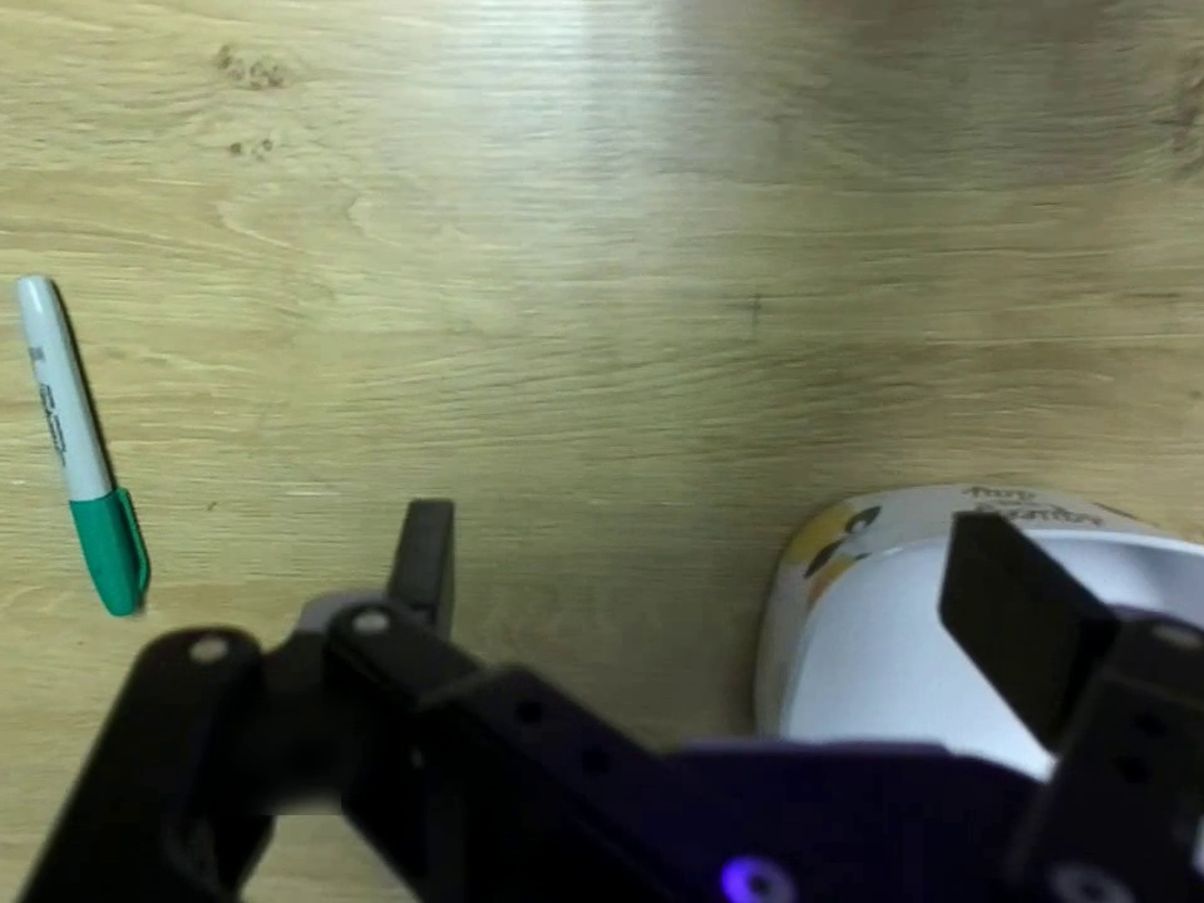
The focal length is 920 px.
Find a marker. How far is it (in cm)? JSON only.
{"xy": [103, 506], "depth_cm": 35.8}
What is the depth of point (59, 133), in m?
0.335
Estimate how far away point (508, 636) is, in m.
0.388
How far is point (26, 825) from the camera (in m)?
0.427
